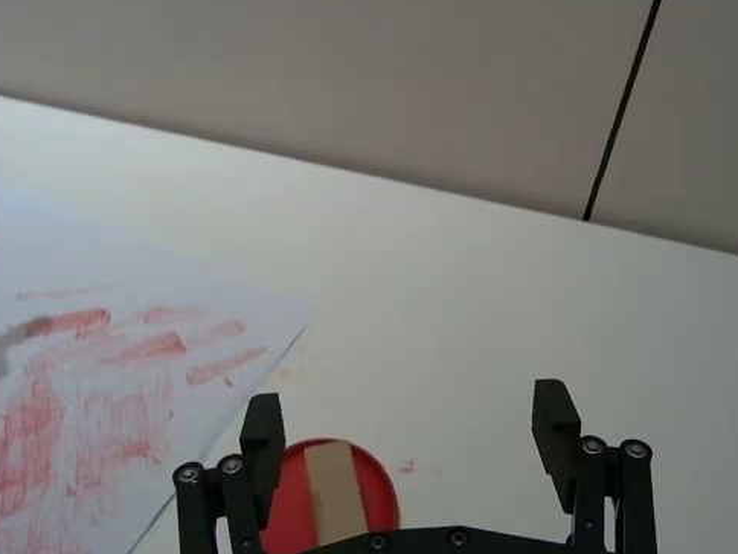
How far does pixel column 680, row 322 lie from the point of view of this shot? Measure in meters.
Approximately 0.33 m.

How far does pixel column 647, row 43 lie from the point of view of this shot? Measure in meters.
About 0.32 m.

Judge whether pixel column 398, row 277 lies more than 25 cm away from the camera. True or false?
True

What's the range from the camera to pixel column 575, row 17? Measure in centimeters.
I'd say 32 cm.

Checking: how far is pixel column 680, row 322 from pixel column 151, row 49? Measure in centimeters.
Around 40 cm, point to point.

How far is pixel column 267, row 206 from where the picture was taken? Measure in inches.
The camera is 16 in from pixel column 267, row 206.

